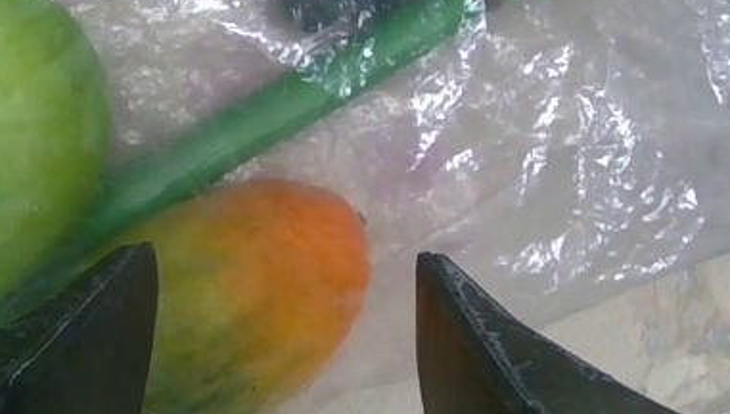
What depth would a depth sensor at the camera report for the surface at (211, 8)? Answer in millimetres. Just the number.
223

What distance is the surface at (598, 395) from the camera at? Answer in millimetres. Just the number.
87

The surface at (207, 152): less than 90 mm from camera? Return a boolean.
False

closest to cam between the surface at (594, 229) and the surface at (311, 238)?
surface at (311, 238)

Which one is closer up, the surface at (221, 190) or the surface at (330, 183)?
surface at (221, 190)

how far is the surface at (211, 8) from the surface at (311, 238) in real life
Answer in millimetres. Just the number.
76

